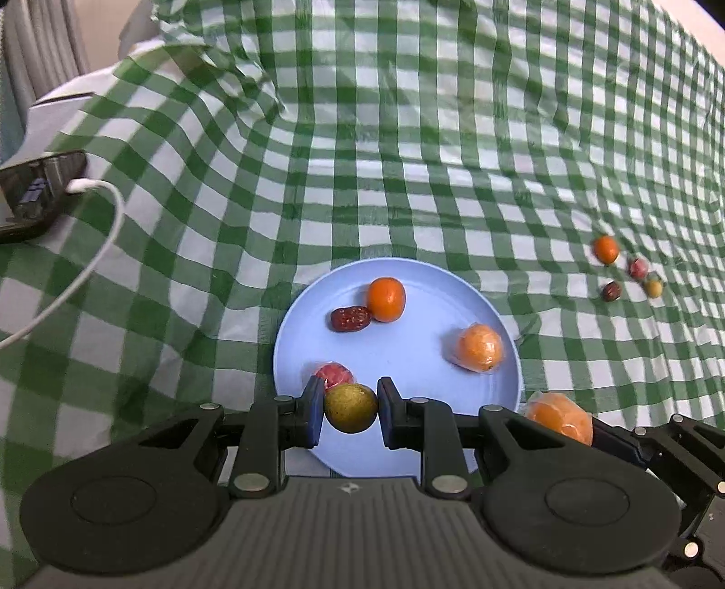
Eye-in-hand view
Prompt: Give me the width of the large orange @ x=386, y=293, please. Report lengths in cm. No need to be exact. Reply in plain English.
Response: My estimate is 3 cm.

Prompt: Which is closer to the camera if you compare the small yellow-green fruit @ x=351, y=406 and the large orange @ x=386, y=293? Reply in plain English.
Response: That would be the small yellow-green fruit.

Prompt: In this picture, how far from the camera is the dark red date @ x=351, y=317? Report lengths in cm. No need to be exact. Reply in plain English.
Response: Close to 27 cm.

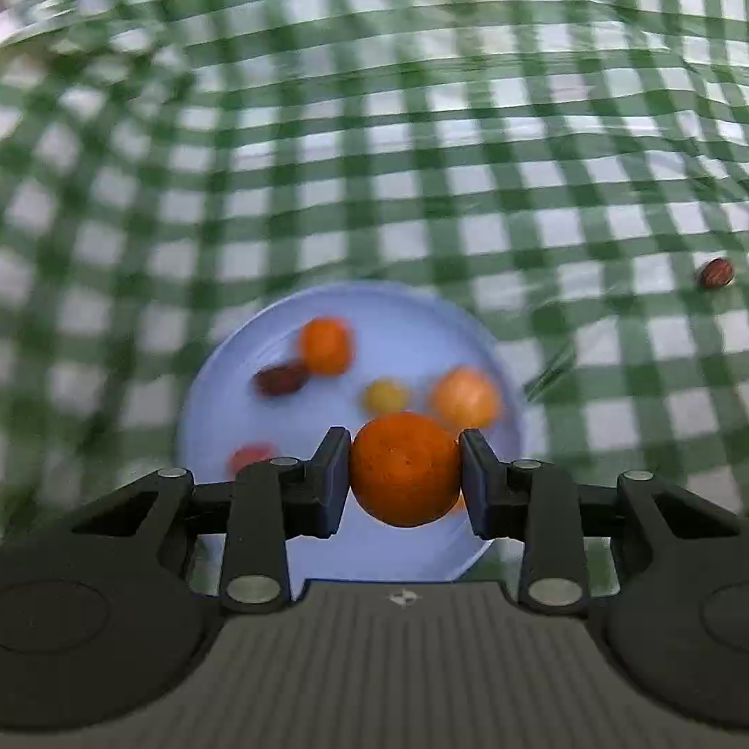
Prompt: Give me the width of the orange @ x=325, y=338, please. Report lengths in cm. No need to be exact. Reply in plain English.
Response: My estimate is 3 cm.

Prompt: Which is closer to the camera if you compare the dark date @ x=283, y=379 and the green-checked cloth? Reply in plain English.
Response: That would be the dark date.

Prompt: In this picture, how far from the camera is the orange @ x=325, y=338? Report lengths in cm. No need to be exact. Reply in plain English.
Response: Close to 30 cm.

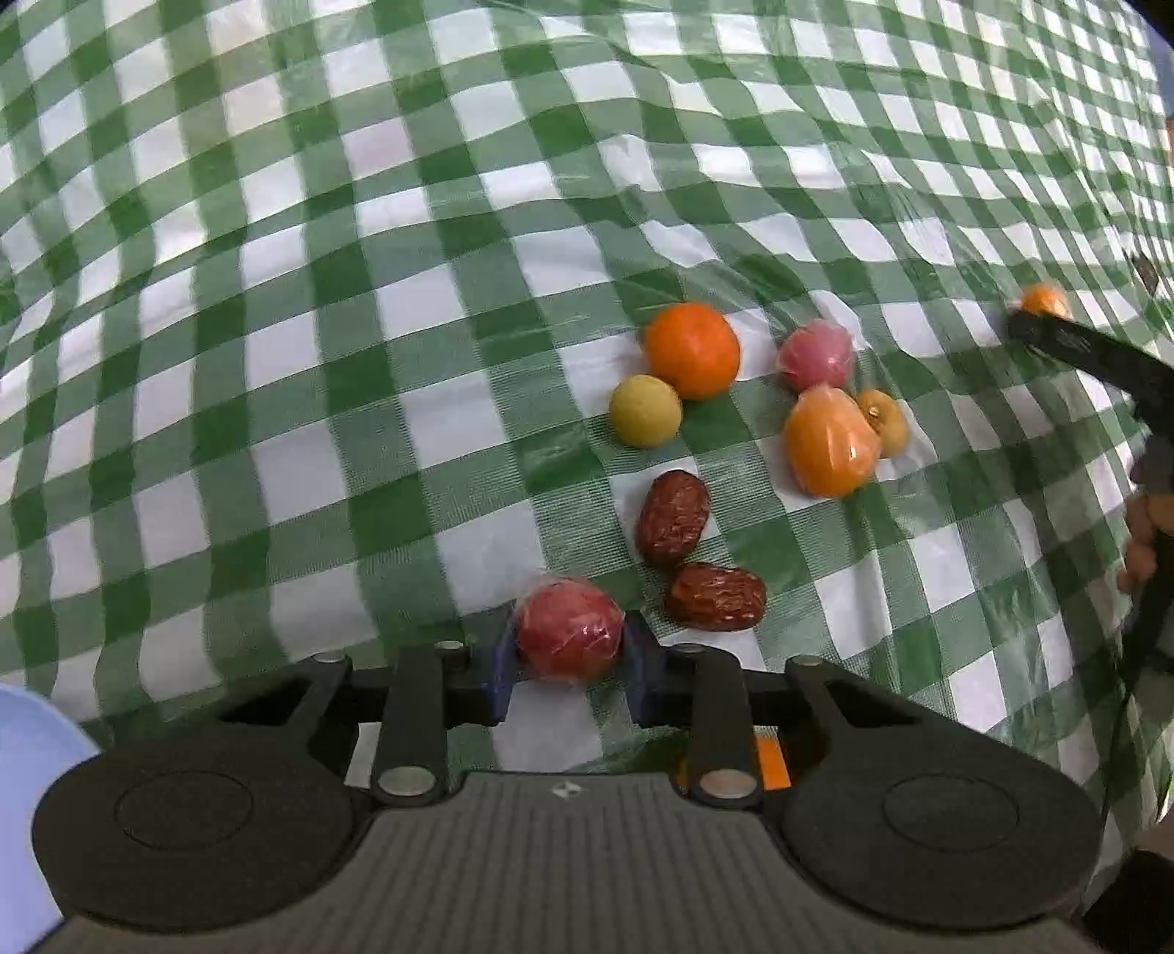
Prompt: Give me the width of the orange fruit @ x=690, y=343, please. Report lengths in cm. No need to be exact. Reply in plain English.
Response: My estimate is 3 cm.

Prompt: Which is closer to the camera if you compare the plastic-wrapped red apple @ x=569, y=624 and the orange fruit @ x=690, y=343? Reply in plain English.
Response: That would be the plastic-wrapped red apple.

